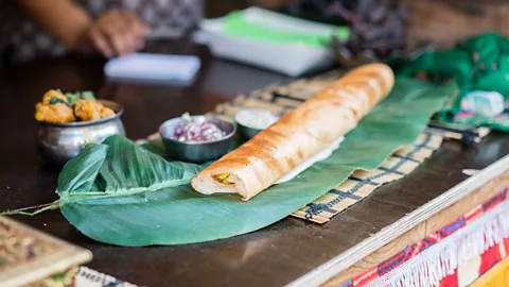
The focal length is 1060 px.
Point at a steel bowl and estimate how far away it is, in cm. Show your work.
Position in the image: (76, 135)
Opposite edges: (38, 150), (123, 111)
Size in the image = sqrt((123 - 38)^2 + (150 - 111)^2) = 94 px
Actual size: about 11.6 cm
Distance = focal length * actual size / size in the image = 1060 * 11.6 / 94 = 130.8 cm
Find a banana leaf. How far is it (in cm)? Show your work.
Position in the image: (188, 216)
Opposite edges: (67, 216), (455, 91)
Size in the image = sqrt((455 - 67)^2 + (216 - 91)^2) = 408 px
Actual size: about 47.5 cm
Distance = focal length * actual size / size in the image = 1060 * 47.5 / 408 = 123.4 cm
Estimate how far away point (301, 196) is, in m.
1.237
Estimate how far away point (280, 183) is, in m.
1.282
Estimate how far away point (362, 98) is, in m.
1.469
